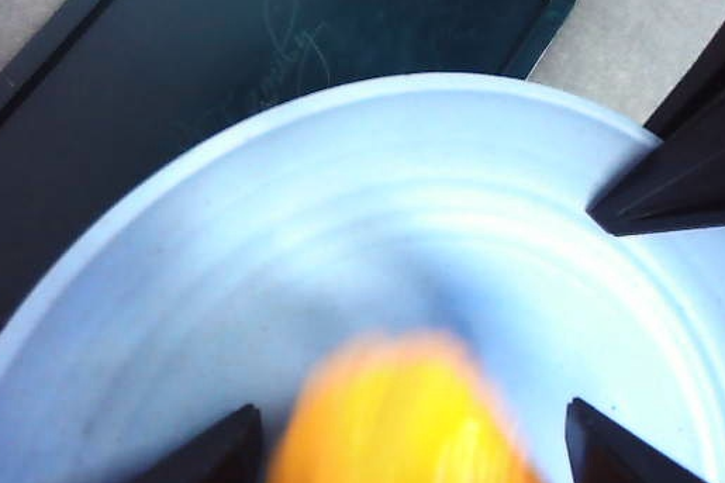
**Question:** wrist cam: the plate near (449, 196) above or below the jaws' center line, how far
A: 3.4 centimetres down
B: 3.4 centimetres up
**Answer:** B

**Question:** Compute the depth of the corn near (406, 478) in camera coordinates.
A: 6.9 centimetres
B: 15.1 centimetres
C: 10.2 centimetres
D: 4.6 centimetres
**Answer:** C

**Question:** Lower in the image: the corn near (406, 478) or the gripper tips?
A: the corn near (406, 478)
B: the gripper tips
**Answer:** A

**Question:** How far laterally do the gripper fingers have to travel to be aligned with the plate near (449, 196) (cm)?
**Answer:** 0.7 centimetres to the right

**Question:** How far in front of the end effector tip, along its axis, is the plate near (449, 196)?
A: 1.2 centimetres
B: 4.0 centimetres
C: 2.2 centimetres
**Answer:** B

